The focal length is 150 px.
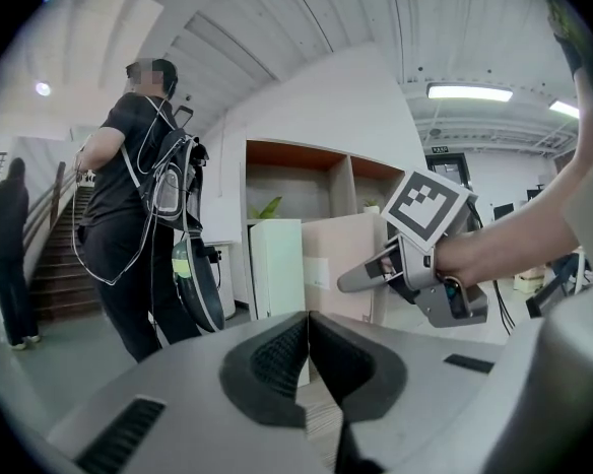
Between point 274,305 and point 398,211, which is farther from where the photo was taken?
point 274,305

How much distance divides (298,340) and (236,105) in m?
2.54

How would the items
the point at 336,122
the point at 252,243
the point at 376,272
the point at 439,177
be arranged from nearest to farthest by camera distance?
the point at 439,177 → the point at 376,272 → the point at 252,243 → the point at 336,122

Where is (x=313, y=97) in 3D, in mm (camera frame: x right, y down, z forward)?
(131, -1210, 1056)

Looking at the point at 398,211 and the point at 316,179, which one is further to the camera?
the point at 316,179

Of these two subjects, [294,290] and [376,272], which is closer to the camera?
[376,272]

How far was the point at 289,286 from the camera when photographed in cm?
23.4

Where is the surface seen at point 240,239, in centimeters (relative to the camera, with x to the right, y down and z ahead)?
(-56.9, 2.0, 150.4)

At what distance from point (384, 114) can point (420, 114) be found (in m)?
1.85

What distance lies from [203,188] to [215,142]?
0.66m

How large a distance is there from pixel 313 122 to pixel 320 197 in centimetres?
93.9

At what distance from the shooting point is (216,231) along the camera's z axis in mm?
1743

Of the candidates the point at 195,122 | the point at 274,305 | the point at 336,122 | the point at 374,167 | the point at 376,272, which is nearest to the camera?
the point at 376,272

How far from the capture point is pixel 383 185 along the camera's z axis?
642mm

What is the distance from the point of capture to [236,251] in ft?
5.03

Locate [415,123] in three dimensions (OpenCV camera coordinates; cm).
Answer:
(186.4, -182.4, 169.6)

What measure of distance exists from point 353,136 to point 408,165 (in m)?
0.42

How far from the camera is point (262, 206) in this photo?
1.578 feet

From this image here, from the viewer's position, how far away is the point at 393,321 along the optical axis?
0.41 meters

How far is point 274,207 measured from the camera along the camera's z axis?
0.43 m

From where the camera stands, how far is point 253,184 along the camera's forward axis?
1.548ft

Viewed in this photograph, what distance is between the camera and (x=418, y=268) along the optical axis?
117 millimetres

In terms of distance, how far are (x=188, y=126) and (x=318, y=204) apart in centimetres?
276.5
